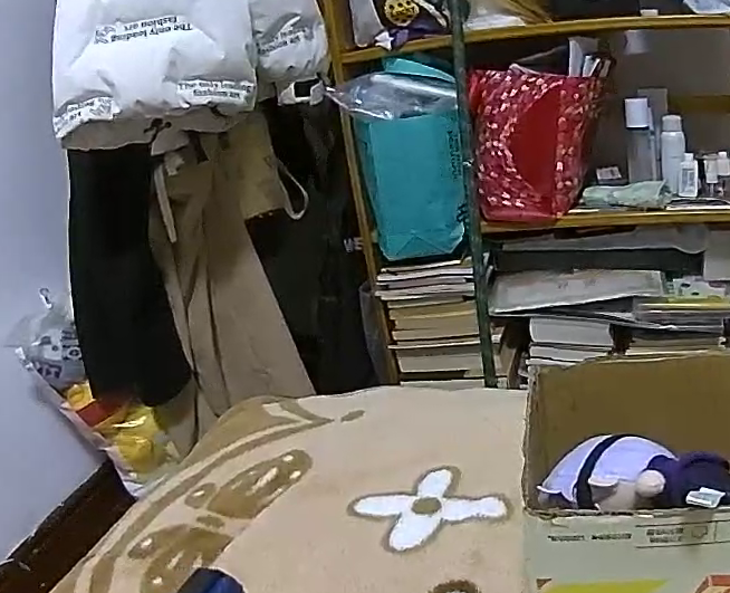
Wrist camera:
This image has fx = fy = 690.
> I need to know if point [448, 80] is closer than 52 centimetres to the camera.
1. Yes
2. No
2
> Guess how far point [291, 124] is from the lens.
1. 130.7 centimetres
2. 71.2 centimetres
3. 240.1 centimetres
1
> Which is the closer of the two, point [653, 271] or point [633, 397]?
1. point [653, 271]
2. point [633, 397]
2
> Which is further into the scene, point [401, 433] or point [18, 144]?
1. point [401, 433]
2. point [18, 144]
2
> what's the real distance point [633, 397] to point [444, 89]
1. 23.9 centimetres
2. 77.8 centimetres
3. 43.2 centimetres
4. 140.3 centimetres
2
